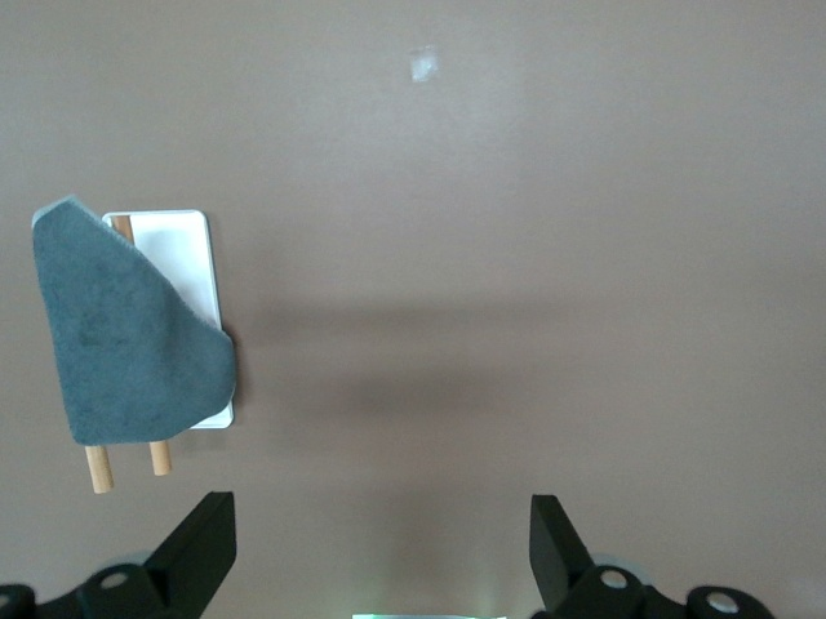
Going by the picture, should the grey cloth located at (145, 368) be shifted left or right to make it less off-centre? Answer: right
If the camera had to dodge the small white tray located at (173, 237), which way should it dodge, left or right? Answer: right
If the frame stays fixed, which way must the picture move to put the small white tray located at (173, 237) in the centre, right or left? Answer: right
